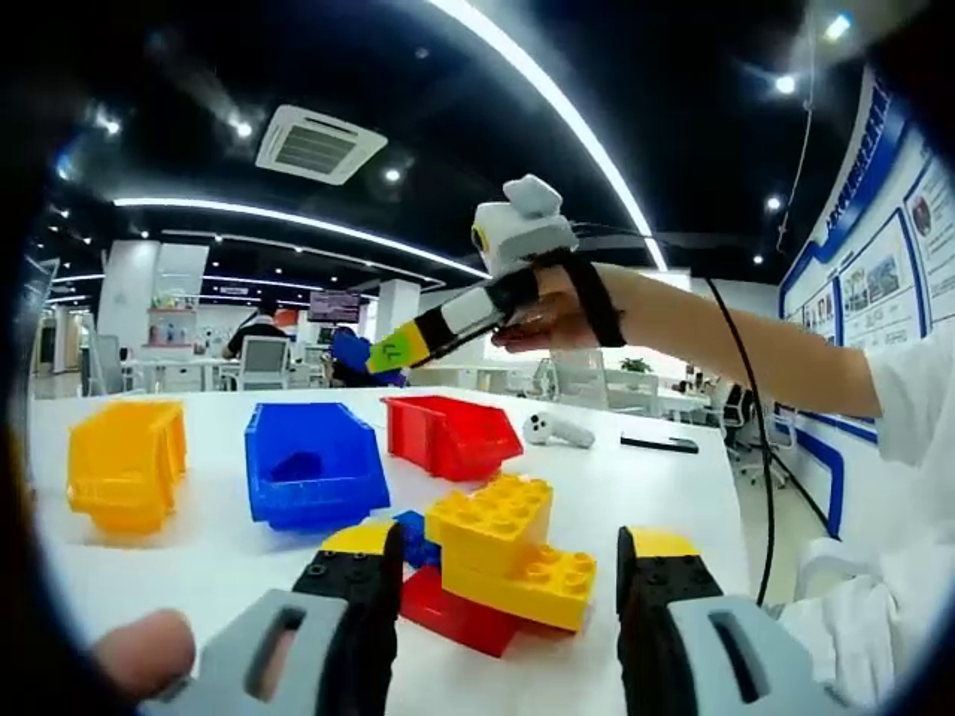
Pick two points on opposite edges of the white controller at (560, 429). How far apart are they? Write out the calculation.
Physical size ~ 12.1 cm
Endpoints: (523, 426), (589, 432)
Size in pixels = sqrt((589 - 523)**2 + (432 - 426)**2) = 66 px
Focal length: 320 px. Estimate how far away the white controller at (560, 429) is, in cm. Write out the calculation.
Distance from the camera = focal length * physical size / size in pixels = 320 * 12.1 / 66 = 58.7 cm
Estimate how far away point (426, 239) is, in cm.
416.7
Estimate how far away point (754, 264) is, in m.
3.079
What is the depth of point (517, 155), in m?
2.257
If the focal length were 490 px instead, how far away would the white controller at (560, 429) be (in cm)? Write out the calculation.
Distance from the camera = focal length * physical size / size in pixels = 490 * 12.1 / 66 = 89.8 cm
